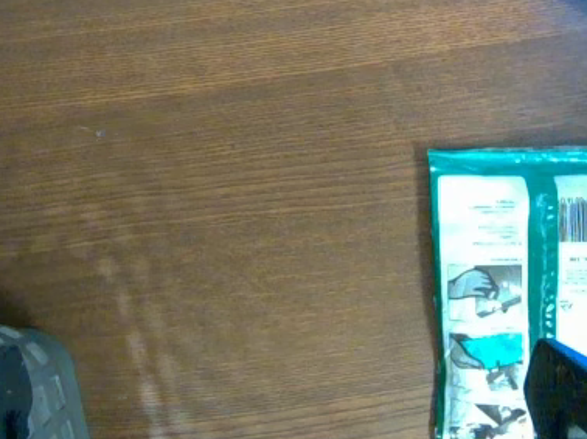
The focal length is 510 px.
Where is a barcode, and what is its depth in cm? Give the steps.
Location: (584, 224)
Edge pixels: (585, 199), (585, 241)
Size in pixels = 241 - 199 = 42 px
Actual size ~ 2.9 cm
Depth = focal length * actual size / size in pixels = 510 * 2.9 / 42 = 35.2 cm
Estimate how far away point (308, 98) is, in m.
0.380
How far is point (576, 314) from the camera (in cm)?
34.5
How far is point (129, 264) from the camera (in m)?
0.384
